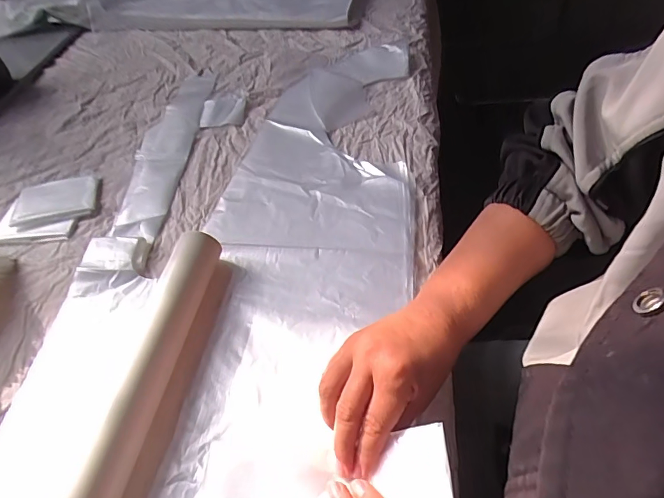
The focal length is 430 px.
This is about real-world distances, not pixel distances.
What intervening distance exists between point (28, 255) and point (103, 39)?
477mm

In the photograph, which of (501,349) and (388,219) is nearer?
(388,219)

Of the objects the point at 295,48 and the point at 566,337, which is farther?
the point at 295,48

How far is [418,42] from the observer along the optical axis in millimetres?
662

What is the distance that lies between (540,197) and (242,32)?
0.58 meters

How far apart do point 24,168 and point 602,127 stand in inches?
23.75

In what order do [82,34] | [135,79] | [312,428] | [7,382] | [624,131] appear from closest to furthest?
1. [624,131]
2. [312,428]
3. [7,382]
4. [135,79]
5. [82,34]

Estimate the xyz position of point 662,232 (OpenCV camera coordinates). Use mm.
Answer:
(163, -8, 214)

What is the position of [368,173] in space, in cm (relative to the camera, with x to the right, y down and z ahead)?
(3.9, -8.2, 46.7)

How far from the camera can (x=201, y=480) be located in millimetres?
291

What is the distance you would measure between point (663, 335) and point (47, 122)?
0.70 metres

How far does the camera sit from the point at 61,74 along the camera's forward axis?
67.0cm

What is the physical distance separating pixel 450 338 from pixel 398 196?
0.602ft

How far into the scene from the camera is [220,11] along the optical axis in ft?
2.42

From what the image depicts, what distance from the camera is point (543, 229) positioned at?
332mm

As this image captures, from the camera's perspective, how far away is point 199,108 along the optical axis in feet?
1.85

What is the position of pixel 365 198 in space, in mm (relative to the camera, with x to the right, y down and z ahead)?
(35, -52, 448)

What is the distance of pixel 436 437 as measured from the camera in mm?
255

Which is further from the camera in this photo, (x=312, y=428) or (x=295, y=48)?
(x=295, y=48)

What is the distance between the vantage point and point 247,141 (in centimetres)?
52.9

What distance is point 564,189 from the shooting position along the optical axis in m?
0.32

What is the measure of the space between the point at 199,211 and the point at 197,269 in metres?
0.13

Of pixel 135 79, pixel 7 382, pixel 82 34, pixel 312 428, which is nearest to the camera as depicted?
pixel 312 428
